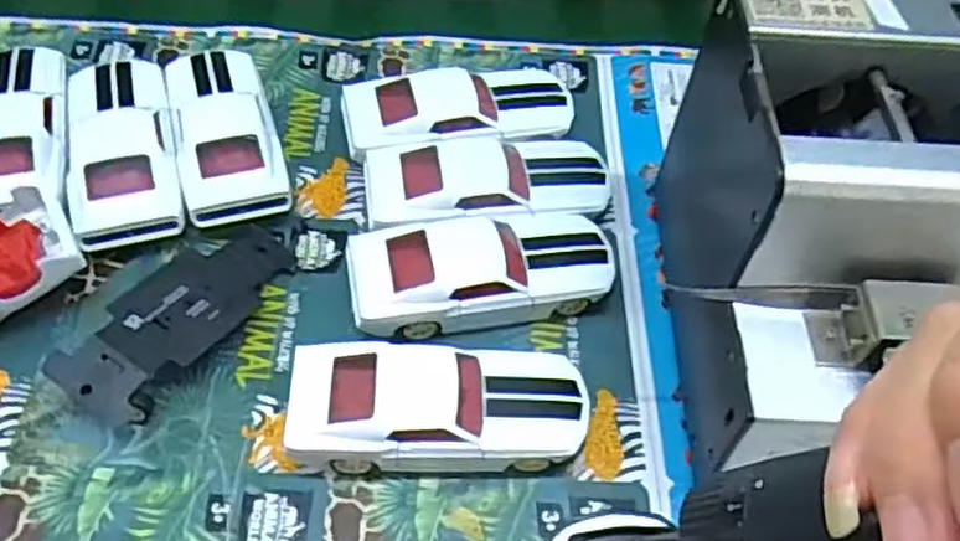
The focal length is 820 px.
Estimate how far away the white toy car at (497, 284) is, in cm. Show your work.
Endpoints: (350, 293), (613, 249)
Physical size ~ 13.2 cm
Size in the image = sqrt((613 - 350)**2 + (293 - 249)**2) = 267 px
Distance = focal length * physical size / size in the image = 820 * 13.2 / 267 = 40.5 cm
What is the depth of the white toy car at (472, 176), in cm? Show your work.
Endpoints: (365, 185), (607, 171)
Physical size ~ 13.0 cm
Size in the image = sqrt((607 - 365)**2 + (185 - 171)**2) = 242 px
Distance = focal length * physical size / size in the image = 820 * 13.0 / 242 = 44.0 cm
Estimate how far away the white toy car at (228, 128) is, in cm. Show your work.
Endpoints: (208, 50), (242, 220)
Physical size ~ 9.6 cm
Size in the image = sqrt((242 - 208)**2 + (220 - 50)**2) = 173 px
Distance = focal length * physical size / size in the image = 820 * 9.6 / 173 = 45.5 cm
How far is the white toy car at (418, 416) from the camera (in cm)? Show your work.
Endpoints: (287, 406), (591, 406)
Physical size ~ 13.4 cm
Size in the image = 591 - 287 = 304 px
Distance = focal length * physical size / size in the image = 820 * 13.4 / 304 = 36.1 cm
